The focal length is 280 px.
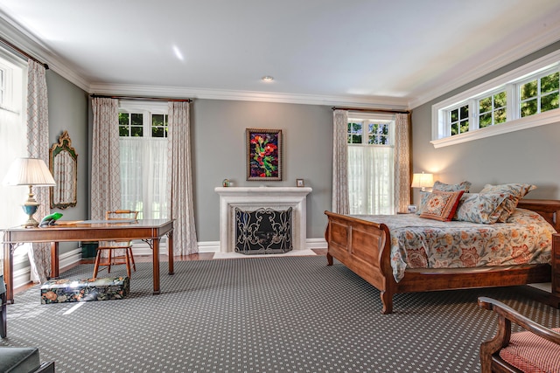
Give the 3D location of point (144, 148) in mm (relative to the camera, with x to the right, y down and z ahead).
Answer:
(-2353, -655, 4793)

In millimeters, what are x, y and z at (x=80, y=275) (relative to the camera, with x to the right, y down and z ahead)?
(-2567, 1151, 3551)

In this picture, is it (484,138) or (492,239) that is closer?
(492,239)

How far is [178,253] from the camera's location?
4.68 meters

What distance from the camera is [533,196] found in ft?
10.5

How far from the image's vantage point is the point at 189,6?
104 inches

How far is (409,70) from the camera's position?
4055 mm

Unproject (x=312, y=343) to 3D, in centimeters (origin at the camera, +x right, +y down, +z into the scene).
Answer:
(24, 113, 198)

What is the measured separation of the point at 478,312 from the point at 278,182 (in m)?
3.43

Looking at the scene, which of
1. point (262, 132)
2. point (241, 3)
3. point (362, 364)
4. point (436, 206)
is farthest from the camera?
point (262, 132)

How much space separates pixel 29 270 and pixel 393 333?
4093mm

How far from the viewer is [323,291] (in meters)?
3.01

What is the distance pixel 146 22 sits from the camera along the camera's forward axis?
9.50ft

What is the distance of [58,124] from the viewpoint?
386cm

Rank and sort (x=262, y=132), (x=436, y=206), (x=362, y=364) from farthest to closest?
(x=262, y=132) → (x=436, y=206) → (x=362, y=364)

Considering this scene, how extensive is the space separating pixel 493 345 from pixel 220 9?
322cm

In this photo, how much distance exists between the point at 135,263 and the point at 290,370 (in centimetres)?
327

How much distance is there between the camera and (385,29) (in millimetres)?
3023

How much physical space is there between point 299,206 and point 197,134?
2.24 meters

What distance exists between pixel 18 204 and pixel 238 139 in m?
3.11

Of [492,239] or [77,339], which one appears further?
[492,239]

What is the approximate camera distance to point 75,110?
4.25 metres

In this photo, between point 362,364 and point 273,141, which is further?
point 273,141
